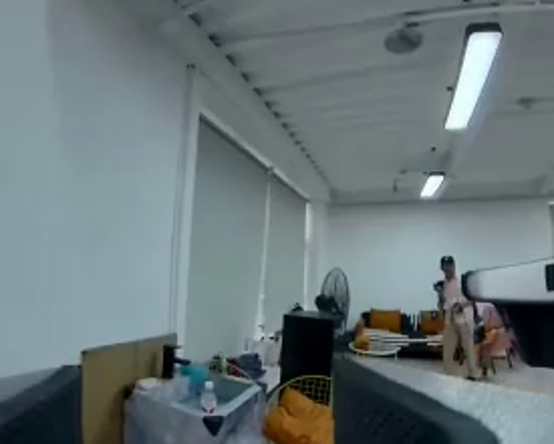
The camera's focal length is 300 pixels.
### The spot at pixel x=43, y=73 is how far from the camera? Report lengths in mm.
approximately 908 millimetres

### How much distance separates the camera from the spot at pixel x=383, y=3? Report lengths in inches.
approximately 63.9 inches

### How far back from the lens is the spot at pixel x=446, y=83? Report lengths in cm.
approximately 236.3 centimetres

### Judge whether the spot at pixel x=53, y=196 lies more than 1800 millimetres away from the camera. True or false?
false

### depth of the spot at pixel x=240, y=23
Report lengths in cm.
approximately 181.1 centimetres

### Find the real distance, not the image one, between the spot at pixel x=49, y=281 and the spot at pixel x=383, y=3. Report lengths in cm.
approximately 228.9 centimetres

